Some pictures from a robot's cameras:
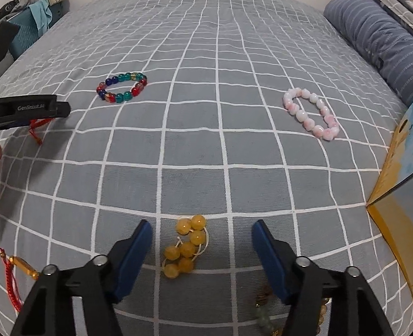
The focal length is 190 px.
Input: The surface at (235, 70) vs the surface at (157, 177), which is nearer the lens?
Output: surface at (157, 177)
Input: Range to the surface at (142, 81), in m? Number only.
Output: 0.195
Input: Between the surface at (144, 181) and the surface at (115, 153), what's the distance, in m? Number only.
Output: 0.040
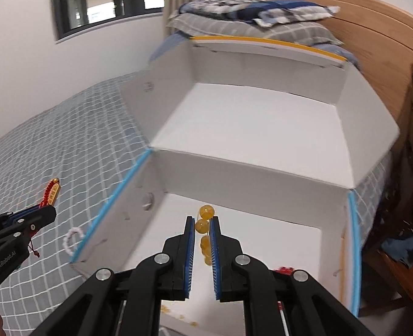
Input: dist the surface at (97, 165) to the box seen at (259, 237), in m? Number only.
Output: 0.471
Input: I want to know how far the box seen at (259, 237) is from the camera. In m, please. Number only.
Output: 0.303
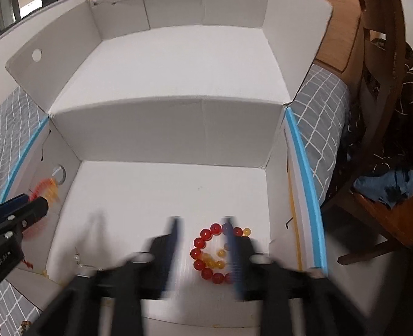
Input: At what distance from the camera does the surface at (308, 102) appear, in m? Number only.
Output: 0.366
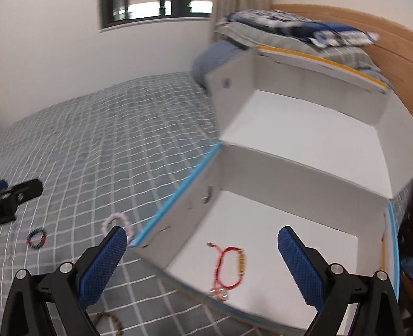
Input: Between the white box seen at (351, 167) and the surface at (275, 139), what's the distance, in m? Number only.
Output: 0.149
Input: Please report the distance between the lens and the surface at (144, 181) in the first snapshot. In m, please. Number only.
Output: 0.135
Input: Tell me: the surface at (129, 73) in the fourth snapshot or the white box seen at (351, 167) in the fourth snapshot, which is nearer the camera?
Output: white box seen at (351, 167) in the fourth snapshot
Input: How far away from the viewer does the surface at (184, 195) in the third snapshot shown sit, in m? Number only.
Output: 0.255
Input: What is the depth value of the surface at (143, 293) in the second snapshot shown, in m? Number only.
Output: 0.050
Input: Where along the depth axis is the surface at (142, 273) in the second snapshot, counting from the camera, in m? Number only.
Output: 0.061
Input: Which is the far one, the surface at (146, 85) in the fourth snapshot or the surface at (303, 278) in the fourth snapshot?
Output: surface at (146, 85) in the fourth snapshot
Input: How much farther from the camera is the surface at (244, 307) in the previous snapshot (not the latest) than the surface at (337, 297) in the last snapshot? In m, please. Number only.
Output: 0.127
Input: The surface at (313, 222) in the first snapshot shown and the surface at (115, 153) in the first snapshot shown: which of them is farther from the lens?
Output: surface at (115, 153) in the first snapshot shown
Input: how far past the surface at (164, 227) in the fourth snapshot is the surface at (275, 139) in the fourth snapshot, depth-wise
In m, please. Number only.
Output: 0.080
